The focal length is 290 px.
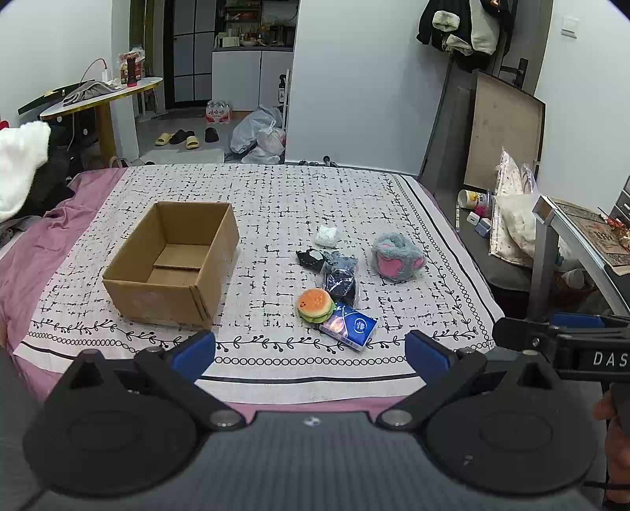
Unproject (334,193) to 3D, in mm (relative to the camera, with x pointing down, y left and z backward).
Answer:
(-181, -62, -749)

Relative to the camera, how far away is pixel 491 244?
2.184 feet

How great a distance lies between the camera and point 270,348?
0.398 m

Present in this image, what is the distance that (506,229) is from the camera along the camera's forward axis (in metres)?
0.670

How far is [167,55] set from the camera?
2422 millimetres

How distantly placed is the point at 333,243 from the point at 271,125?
4.618 ft

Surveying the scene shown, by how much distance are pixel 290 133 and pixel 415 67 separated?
87.4cm

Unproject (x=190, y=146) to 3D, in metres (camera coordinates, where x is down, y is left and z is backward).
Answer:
(-0.894, 0.923, -1.981)

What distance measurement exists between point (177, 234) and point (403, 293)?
1.428 ft

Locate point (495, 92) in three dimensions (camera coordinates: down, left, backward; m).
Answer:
(-0.576, -0.624, -0.719)

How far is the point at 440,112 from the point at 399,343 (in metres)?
1.668

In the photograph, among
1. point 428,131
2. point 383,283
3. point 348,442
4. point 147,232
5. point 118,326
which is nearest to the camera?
point 348,442

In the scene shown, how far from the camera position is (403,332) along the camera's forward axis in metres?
0.440

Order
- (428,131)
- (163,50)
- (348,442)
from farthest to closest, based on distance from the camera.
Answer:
(163,50), (428,131), (348,442)

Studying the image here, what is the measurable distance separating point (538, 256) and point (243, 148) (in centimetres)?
179.5

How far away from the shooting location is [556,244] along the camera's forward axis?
1.399 ft

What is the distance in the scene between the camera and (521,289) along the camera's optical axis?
0.597m

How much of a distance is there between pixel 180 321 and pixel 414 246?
414 millimetres

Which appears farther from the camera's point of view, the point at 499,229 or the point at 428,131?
the point at 428,131

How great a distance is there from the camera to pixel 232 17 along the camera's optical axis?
7.154 ft

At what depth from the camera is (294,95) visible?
4.899 feet

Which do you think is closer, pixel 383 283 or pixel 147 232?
pixel 147 232

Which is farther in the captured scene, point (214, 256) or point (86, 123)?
point (86, 123)
